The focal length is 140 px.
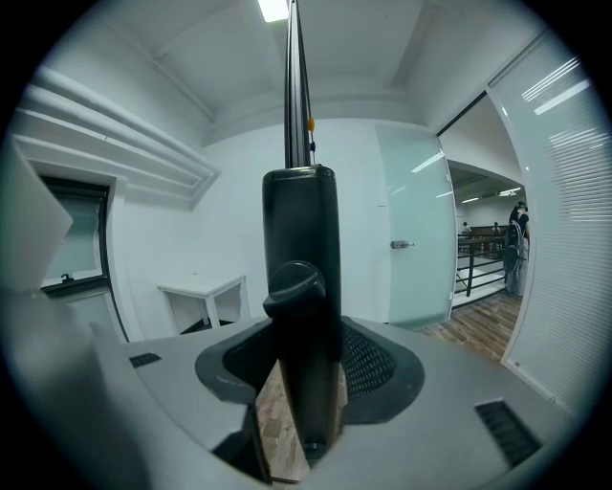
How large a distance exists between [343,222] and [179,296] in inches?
82.92

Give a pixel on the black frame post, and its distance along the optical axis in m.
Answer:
(301, 250), 0.079 m

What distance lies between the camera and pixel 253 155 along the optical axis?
150.5 centimetres

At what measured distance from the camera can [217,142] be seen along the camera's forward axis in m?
1.58

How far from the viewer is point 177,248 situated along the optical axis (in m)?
1.42

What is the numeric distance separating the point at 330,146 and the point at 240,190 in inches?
44.74

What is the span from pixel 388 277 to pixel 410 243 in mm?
428

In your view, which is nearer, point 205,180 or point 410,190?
point 410,190

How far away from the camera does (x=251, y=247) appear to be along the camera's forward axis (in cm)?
156.3

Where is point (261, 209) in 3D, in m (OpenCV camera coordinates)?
(-0.507, -0.401, 1.525)

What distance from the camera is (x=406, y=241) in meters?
1.35

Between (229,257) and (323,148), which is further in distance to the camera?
(229,257)

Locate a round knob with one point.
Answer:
[295, 288]

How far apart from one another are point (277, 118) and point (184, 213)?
5.830 ft

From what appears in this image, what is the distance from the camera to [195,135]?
1443 millimetres

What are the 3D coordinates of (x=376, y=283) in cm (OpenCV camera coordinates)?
(72.9, 40.7, 142.6)

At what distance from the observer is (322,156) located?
4.644 ft

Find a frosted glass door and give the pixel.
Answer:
(416, 231)

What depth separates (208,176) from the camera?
159.0 cm
